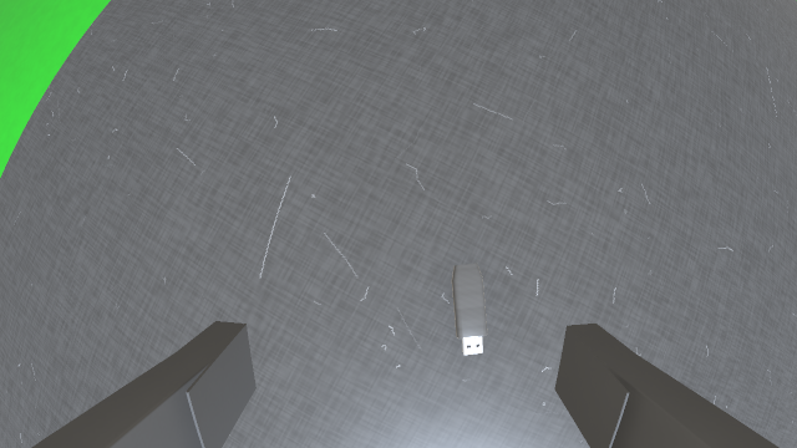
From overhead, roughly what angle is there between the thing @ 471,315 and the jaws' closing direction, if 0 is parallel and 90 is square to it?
Roughly 85°
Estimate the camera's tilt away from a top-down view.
Roughly 11°
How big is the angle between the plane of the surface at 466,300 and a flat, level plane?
Roughly 0°
